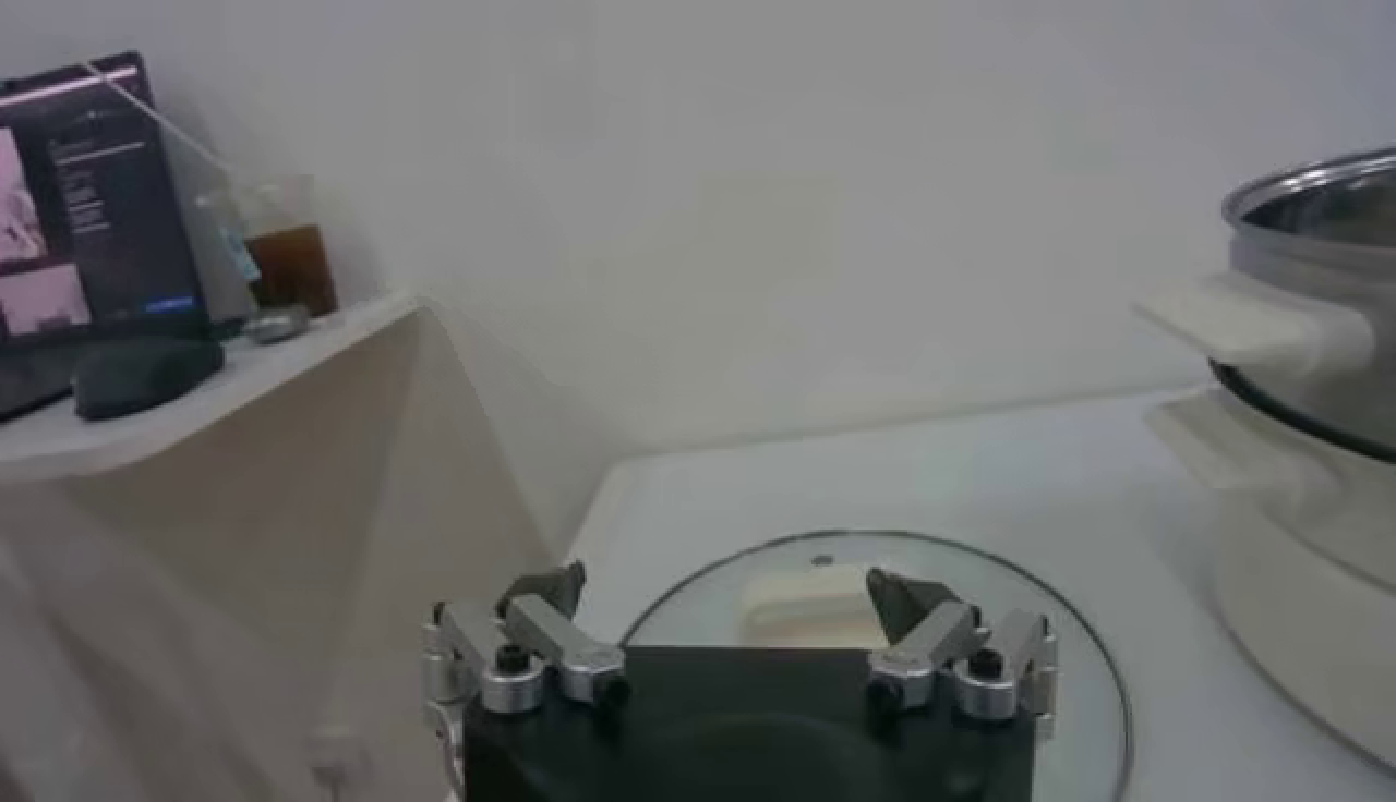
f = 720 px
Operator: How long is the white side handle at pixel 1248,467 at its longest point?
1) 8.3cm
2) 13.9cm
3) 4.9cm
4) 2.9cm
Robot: 1
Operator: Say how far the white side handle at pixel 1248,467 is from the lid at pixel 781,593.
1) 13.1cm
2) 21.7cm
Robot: 2
